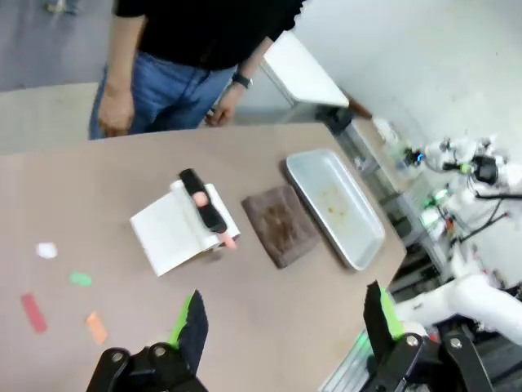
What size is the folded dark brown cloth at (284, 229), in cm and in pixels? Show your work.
Physical size ≈ 16.4 cm
Opposite edges: (263, 191), (300, 257)
Size in the image = √((300 - 263)² + (257 - 191)²) = 76 px
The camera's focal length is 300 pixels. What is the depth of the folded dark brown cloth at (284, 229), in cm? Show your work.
Distance from the camera = focal length · physical size / size in the image = 300 · 16.4 / 76 = 64.7 cm
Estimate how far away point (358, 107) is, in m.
3.396
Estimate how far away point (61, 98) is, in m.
1.360
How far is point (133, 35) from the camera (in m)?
0.494
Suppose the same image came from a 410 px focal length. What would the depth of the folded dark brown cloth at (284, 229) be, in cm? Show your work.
Distance from the camera = focal length · physical size / size in the image = 410 · 16.4 / 76 = 88.5 cm
